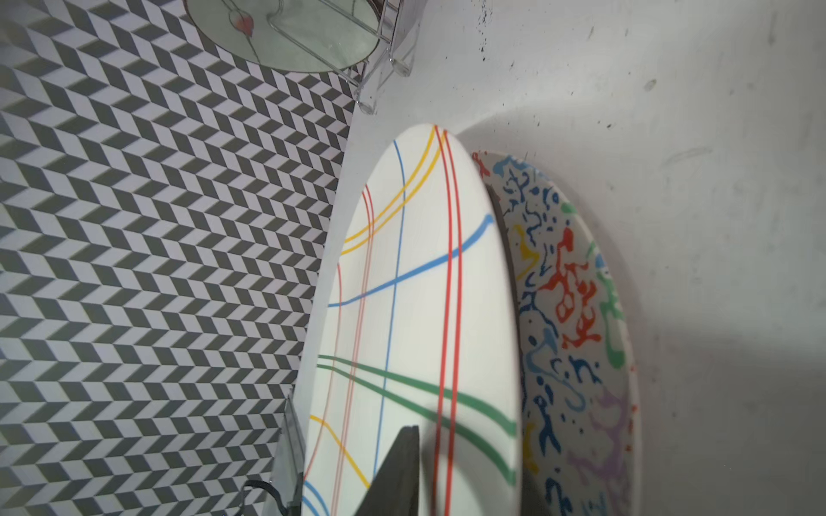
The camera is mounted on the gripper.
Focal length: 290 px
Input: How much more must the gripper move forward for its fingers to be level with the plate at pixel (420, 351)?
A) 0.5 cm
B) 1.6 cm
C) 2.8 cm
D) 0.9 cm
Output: C
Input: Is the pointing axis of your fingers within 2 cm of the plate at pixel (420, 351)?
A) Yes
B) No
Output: A
